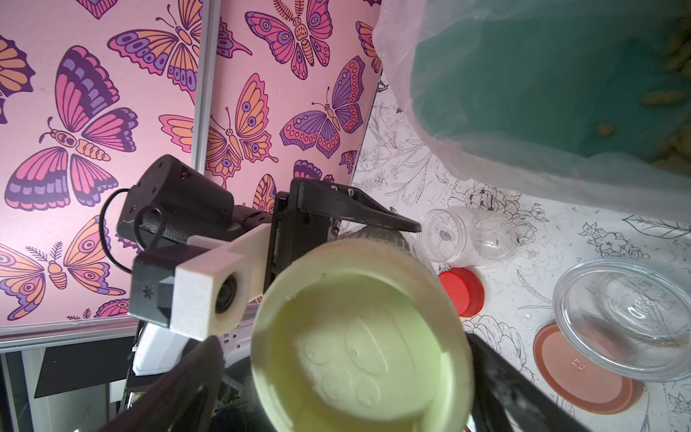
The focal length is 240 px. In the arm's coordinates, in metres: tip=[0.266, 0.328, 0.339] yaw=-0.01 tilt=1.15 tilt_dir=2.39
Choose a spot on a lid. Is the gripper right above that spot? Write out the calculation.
Lid: pixel (461, 284)
Spot straight below the gripper: (341, 350)
Gap right in the image ≈ -0.144 m, ignoring height (the point only appears right of the landing spot because of the viewpoint)
Gap up in the image ≈ 0.007 m
Image right, in the arm's axes = (cos(yaw), sin(yaw)) = (cos(-0.01), sin(-0.01)) = (1.000, -0.010)
Image up, in the arm's axes = (-sin(yaw), cos(yaw)) = (0.010, 1.000)
Move = gap right · image right + gap up · image up = -0.144 · (1.000, -0.010) + 0.007 · (0.010, 1.000) = (-0.144, 0.008) m
Target = tip + move = (0.266, 0.328) + (-0.144, 0.008) = (0.122, 0.336) m
Distance to move = √((-0.144)² + 0.008²) = 0.144 m
Lined up (within 0.02 m)? 0.144 ≥ 0.02, so no
